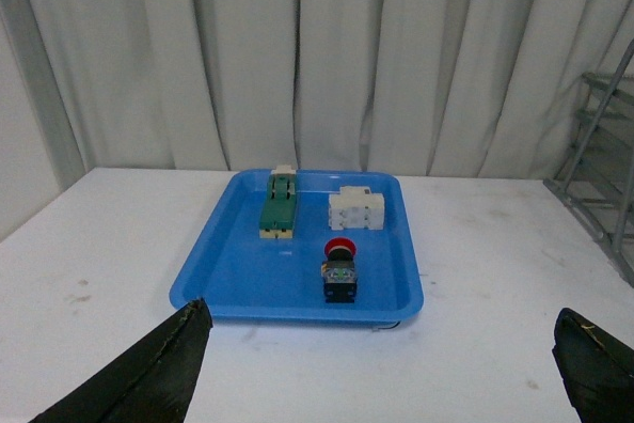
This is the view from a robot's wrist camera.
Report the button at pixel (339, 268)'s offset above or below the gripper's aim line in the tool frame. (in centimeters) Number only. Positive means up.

-21.8

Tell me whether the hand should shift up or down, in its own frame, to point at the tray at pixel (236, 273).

down

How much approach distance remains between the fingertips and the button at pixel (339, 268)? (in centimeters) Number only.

30.1

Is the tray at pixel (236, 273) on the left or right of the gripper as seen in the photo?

left

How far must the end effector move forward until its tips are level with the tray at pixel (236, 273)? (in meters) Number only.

0.328

